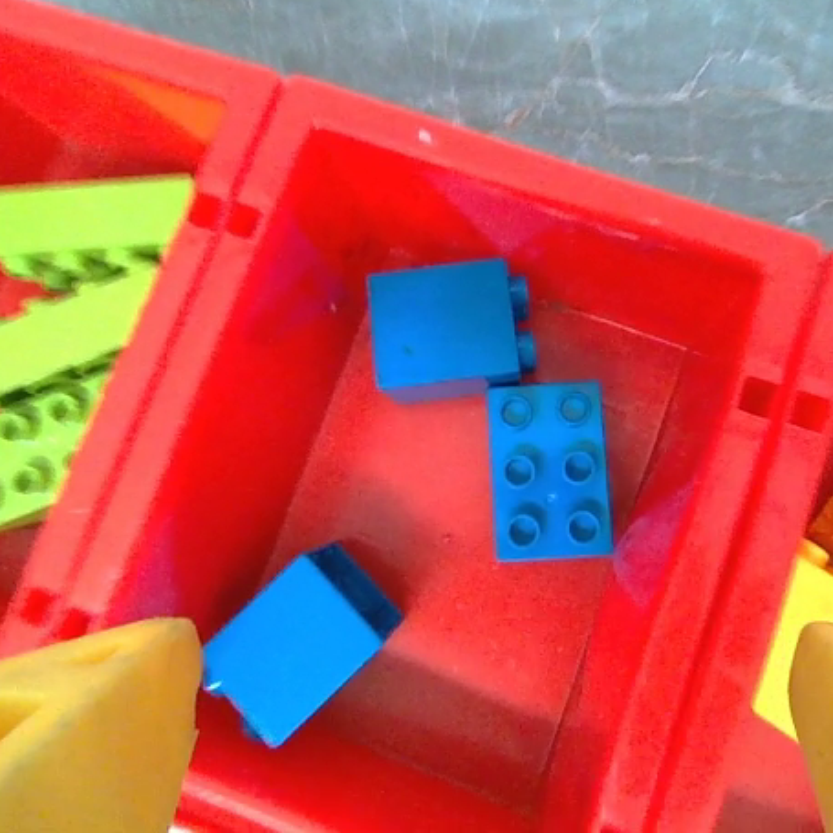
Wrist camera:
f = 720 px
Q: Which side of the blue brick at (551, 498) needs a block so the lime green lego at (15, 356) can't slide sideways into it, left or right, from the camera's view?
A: left
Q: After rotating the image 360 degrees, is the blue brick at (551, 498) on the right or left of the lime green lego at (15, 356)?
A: right
